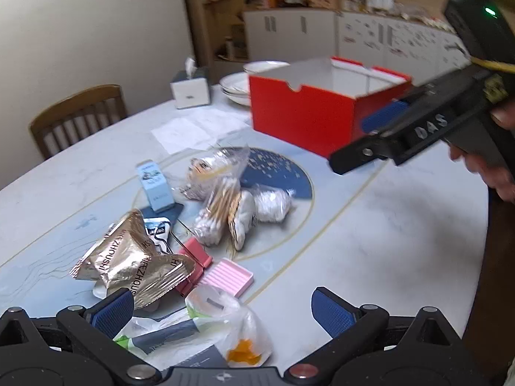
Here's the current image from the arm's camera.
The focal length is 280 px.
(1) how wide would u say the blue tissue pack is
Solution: 0.030m.
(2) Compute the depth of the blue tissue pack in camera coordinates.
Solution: 0.344m.
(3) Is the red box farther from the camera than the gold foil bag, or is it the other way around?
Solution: The red box.
